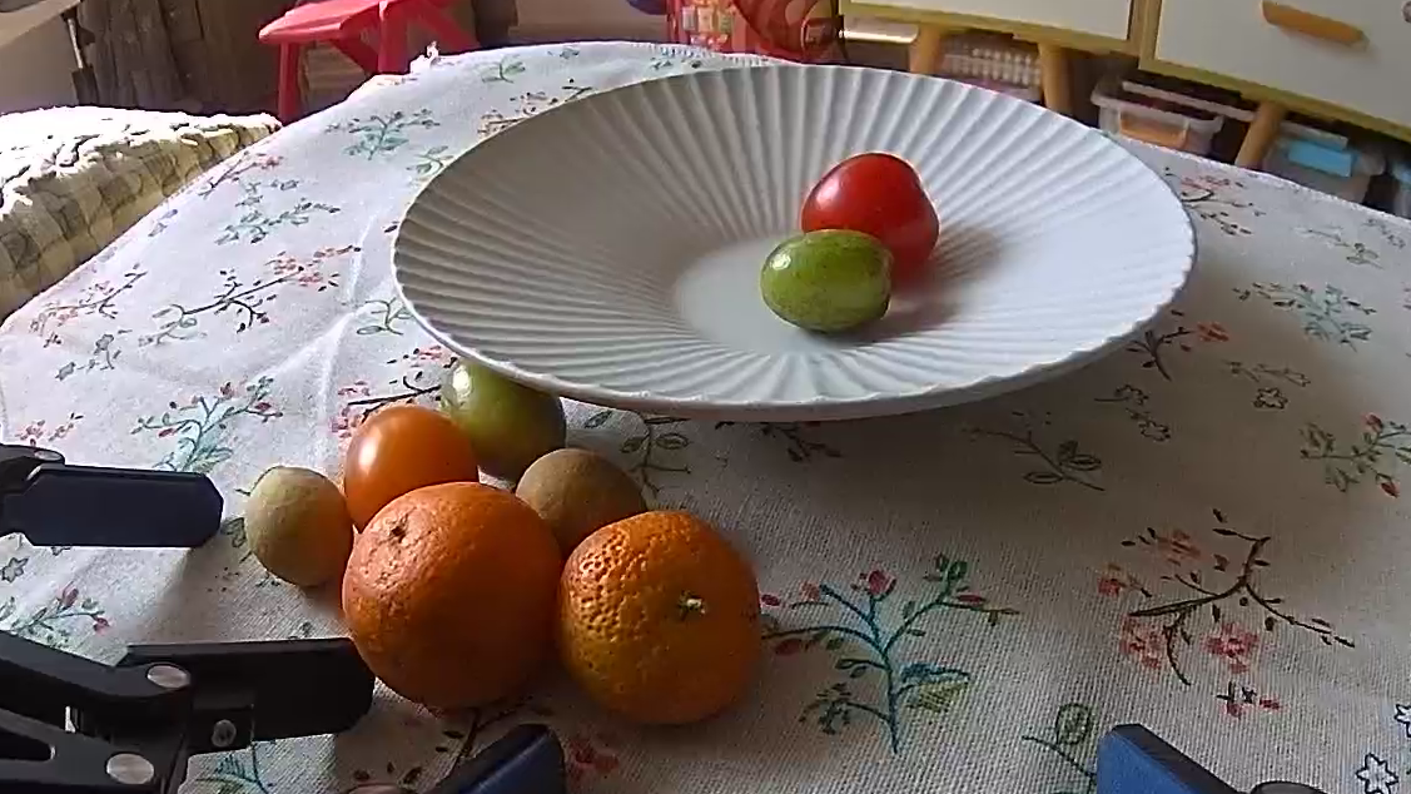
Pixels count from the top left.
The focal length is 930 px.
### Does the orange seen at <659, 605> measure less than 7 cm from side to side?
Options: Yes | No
Yes

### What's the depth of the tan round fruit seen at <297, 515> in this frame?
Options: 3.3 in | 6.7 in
6.7 in

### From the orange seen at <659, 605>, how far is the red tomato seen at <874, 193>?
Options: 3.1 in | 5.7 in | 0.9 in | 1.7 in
5.7 in

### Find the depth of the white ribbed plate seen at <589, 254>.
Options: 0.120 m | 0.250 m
0.250 m

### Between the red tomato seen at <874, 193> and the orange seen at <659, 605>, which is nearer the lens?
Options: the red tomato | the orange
the orange

